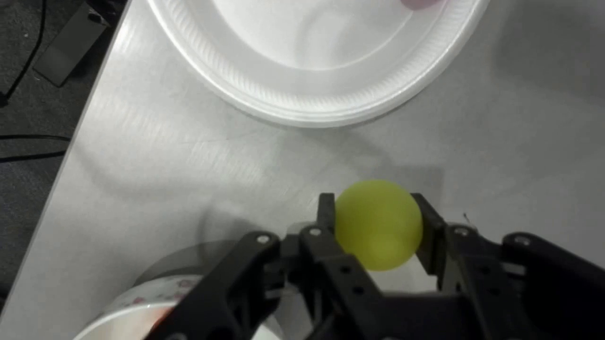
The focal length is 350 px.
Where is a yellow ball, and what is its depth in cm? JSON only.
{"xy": [377, 232], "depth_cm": 15.0}
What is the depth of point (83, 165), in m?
0.259
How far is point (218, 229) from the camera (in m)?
0.299
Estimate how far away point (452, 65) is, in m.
0.267
